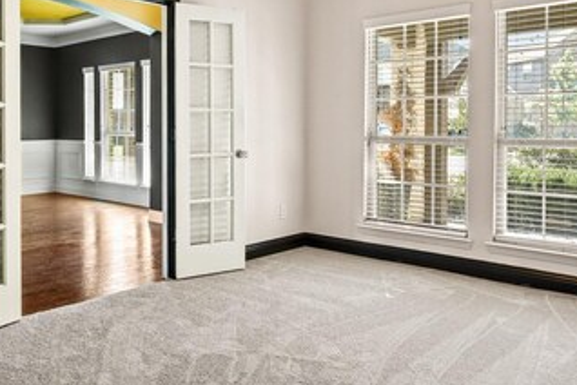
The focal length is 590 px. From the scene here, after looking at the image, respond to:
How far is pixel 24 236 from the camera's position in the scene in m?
5.98

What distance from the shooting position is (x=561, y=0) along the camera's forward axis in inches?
173

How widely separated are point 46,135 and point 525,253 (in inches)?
310

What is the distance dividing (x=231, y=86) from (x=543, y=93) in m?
2.30

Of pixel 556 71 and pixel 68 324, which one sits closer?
pixel 68 324

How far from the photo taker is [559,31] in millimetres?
4459

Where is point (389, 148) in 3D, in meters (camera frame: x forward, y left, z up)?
(5.39, -0.86, 0.41)

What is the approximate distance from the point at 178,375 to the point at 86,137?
24.0 feet

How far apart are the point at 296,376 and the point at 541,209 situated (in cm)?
263

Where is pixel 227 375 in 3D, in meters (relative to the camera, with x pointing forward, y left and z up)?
(2.87, 0.30, -0.86)

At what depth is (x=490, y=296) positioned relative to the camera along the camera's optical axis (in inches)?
173

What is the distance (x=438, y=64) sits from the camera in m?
5.02

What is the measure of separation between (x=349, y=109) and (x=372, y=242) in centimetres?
121

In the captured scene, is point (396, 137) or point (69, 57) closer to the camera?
point (396, 137)

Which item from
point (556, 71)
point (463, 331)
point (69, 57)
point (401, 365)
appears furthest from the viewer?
point (69, 57)

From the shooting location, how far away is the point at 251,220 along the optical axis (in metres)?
5.26

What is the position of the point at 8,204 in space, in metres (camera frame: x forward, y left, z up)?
(3.20, 1.61, -0.07)

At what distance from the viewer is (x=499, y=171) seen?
15.7 feet

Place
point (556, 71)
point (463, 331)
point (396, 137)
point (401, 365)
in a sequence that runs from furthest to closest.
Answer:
point (396, 137) → point (556, 71) → point (463, 331) → point (401, 365)

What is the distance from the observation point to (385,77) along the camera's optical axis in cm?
533

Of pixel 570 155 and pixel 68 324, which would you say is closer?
pixel 68 324

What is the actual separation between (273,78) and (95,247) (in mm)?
2347

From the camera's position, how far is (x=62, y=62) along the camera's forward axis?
9612mm
